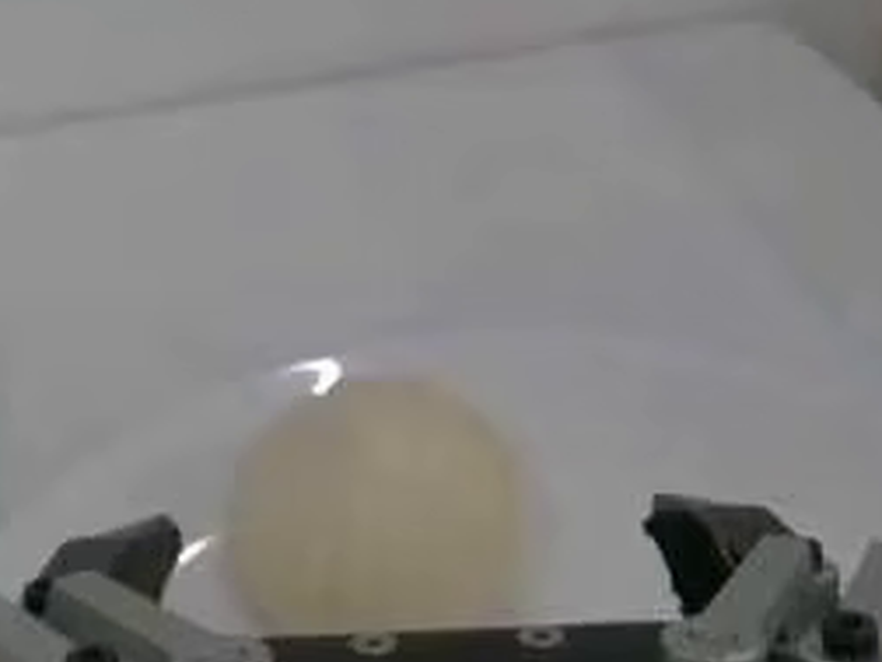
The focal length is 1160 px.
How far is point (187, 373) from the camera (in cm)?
41.4
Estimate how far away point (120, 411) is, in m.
0.400
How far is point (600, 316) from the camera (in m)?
0.425
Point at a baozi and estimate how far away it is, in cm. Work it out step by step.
Pixel: (383, 492)
Edge pixels: (224, 509), (525, 499)
Span in pixels = sqrt((525 - 224)^2 + (509 - 499)^2) = 301 px
Physical span ≈ 9.0 cm
Depth = focal length * physical span / span in pixels = 1160 * 9.0 / 301 = 34.7 cm
